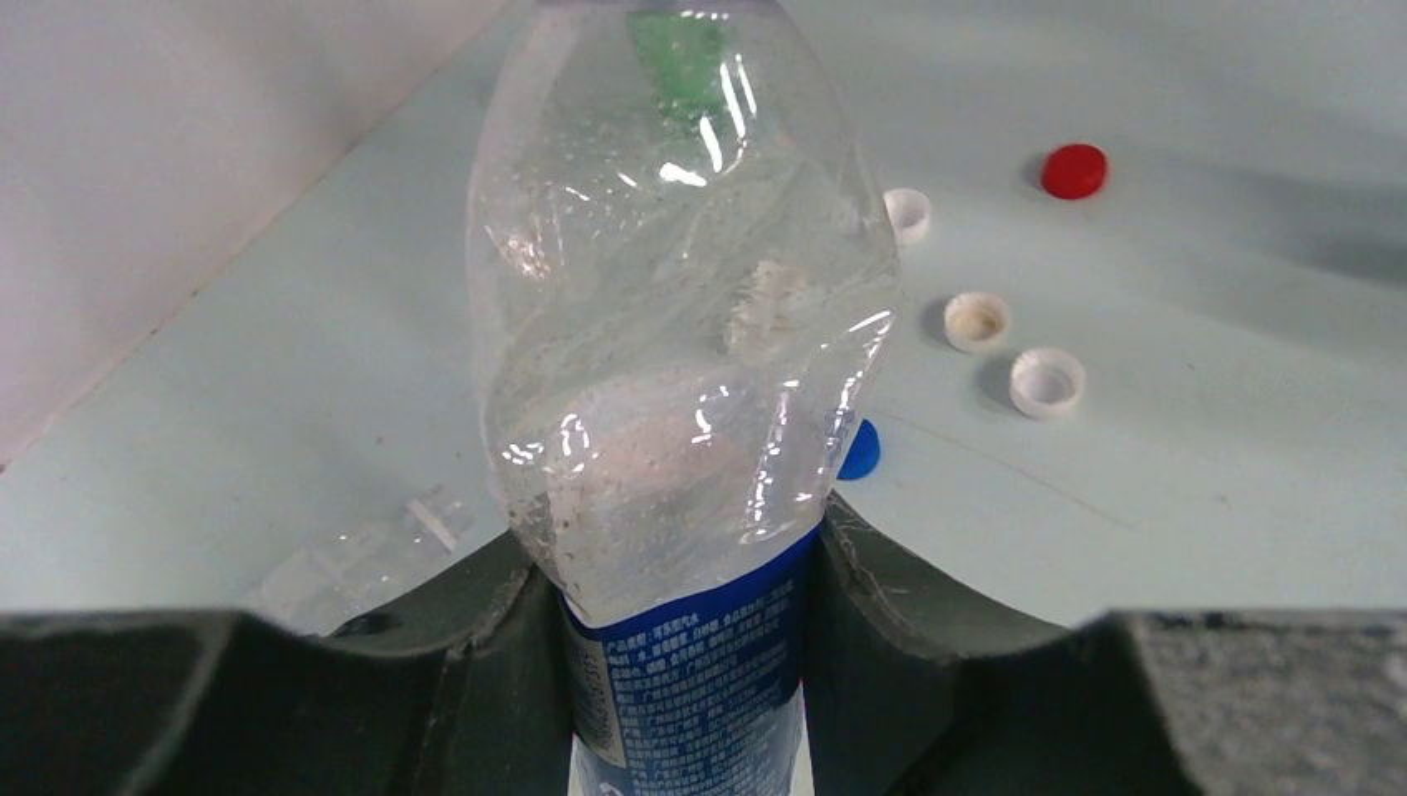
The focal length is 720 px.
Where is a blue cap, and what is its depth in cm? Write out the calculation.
Pixel: (866, 460)
Endpoints: (853, 480), (875, 428)
Span in pixels = sqrt((875 - 853)^2 + (480 - 428)^2) = 56 px
Real span: about 2.6 cm
Depth = focal length * real span / span in pixels = 720 * 2.6 / 56 = 33.4 cm
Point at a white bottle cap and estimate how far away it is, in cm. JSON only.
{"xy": [1047, 372], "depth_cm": 33.0}
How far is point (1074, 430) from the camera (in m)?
0.319
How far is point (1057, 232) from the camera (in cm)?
37.6
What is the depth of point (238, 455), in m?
0.438
